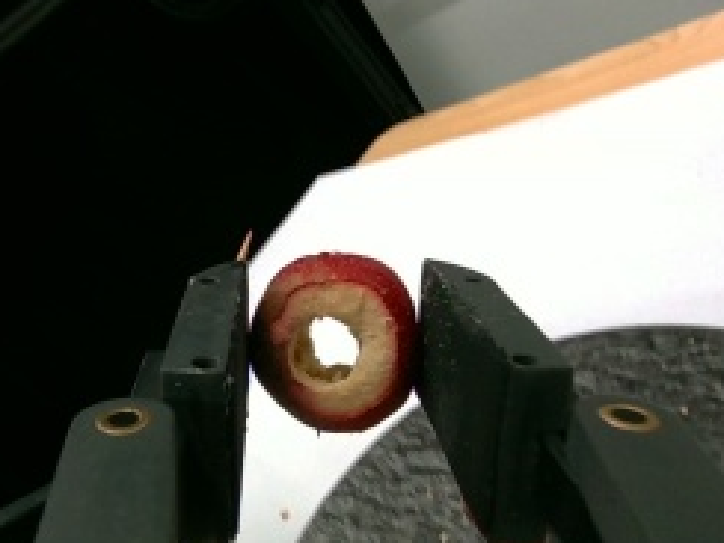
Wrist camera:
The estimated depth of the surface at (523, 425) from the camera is 7.4 centimeters.
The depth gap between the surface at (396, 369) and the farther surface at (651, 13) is 137.9 centimeters.
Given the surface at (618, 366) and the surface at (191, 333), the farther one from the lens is the surface at (618, 366).
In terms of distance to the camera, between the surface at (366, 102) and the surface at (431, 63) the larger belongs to the surface at (431, 63).
